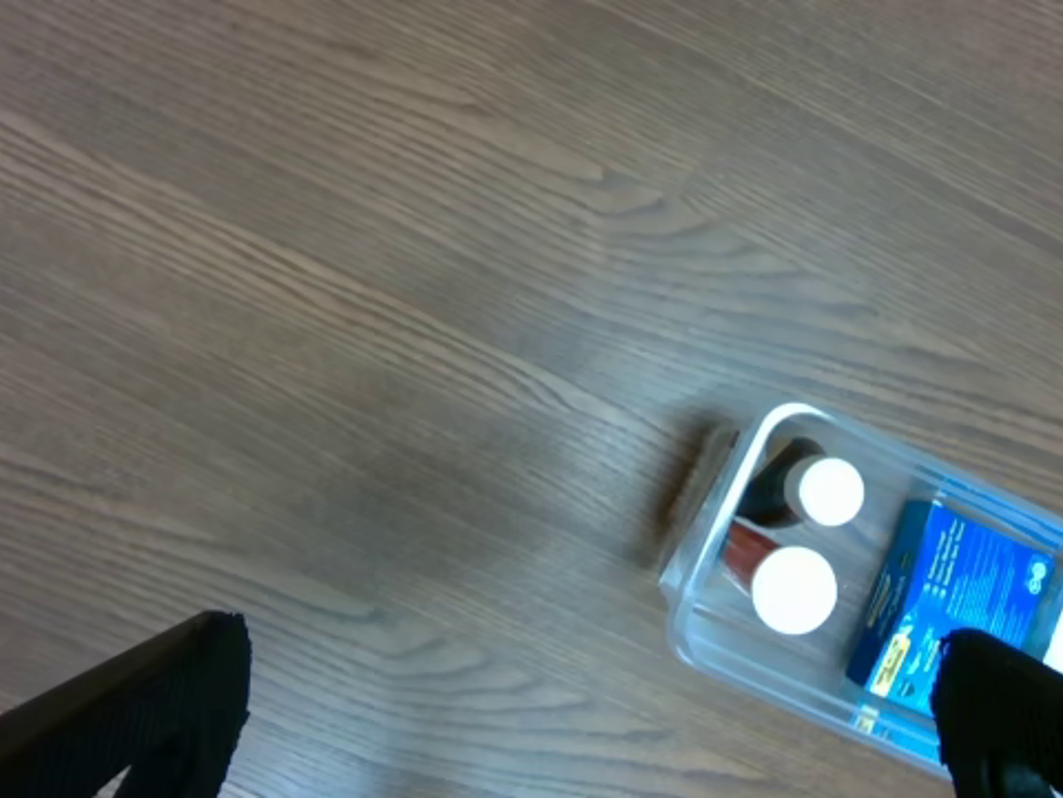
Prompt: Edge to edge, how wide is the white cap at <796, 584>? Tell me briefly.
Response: For the white cap at <796, 584>, the width is 34 mm.

